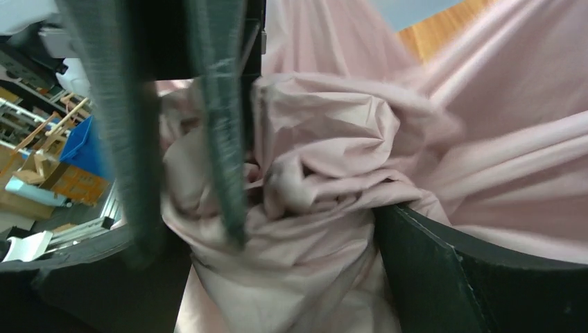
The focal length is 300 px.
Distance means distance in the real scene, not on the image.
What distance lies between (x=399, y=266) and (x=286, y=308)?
4.7 cm

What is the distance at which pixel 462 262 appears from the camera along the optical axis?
0.248 feet

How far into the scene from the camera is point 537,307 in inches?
2.18

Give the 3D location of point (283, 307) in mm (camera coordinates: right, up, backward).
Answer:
(-3, -53, -110)

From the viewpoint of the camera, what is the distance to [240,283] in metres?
0.113

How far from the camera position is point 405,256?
0.359 feet

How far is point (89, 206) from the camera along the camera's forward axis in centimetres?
287.4

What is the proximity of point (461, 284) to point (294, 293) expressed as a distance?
0.190 feet

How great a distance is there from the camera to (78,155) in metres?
2.482

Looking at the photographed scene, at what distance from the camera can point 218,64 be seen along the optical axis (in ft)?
0.210

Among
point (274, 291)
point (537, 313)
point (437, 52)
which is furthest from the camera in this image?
point (437, 52)

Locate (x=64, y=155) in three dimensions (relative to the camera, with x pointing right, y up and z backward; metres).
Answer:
(-1.914, 0.077, -2.490)

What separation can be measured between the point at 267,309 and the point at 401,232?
0.058m

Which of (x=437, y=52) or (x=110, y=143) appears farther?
(x=437, y=52)

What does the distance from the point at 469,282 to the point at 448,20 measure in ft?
1.884

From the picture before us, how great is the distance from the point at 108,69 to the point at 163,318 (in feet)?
0.277

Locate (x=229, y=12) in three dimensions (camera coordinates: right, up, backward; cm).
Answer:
(-1.4, 3.4, -6.6)

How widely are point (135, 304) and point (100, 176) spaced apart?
3.244 m

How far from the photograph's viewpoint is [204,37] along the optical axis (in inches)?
2.51

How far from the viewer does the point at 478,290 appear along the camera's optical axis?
0.071m

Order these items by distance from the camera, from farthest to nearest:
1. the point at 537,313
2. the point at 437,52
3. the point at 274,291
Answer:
1. the point at 437,52
2. the point at 274,291
3. the point at 537,313

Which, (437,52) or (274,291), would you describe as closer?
(274,291)
